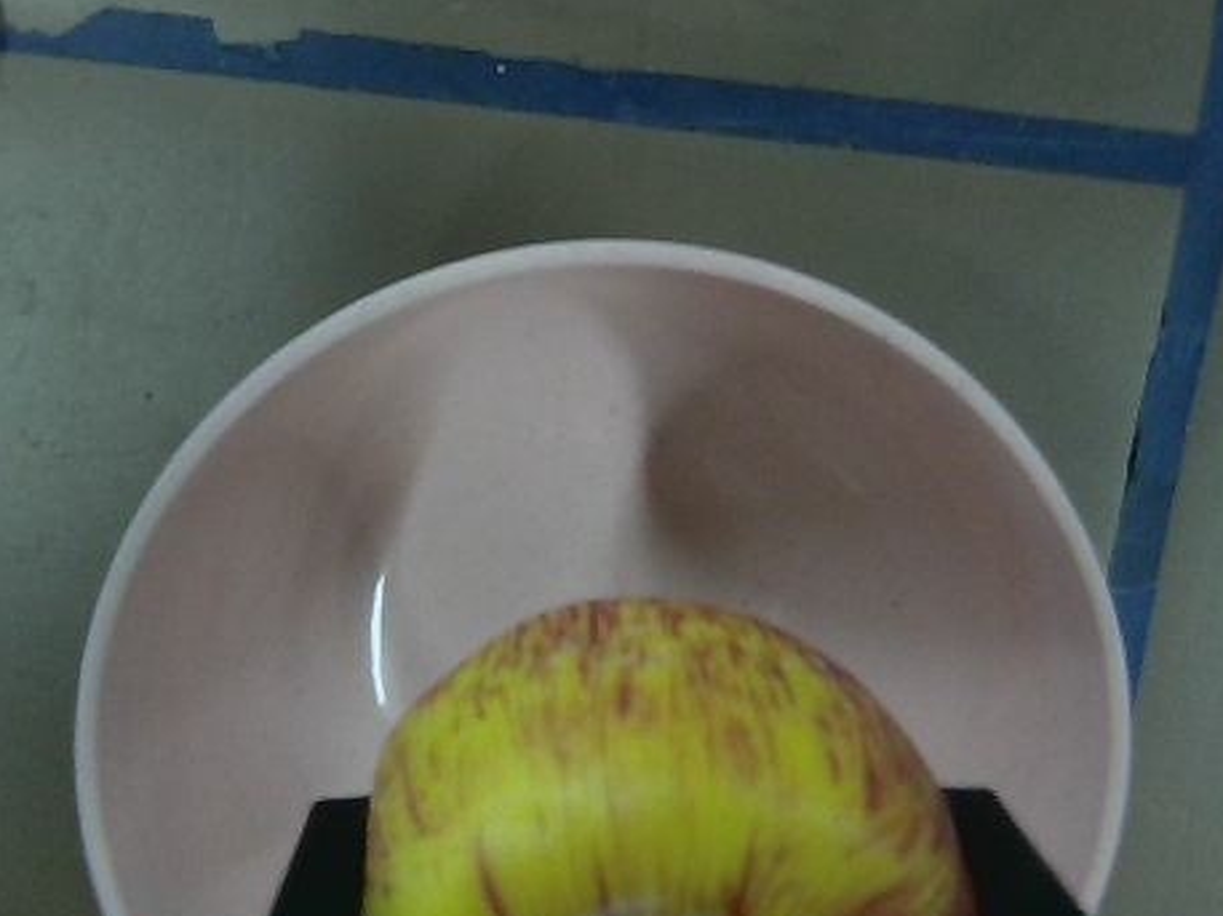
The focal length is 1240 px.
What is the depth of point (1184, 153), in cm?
23.2
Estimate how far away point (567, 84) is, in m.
0.228
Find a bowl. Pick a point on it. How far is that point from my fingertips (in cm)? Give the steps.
Where the fingertips would meet: at (647, 848), depth ≈ 16.0 cm
Bowl: at (530, 428), depth ≈ 23.7 cm
Forward = object depth - fingertip depth = 23.7 - 16.0 = 7.7 cm
Right of the fingertips ≈ -1.7 cm
Down from the fingertips ≈ -5.3 cm
Total distance = √(forward² + right² + down²) = √(7.7² + (-1.7)² + (-5.3)²) = 9.5 cm
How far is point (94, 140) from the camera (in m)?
0.229
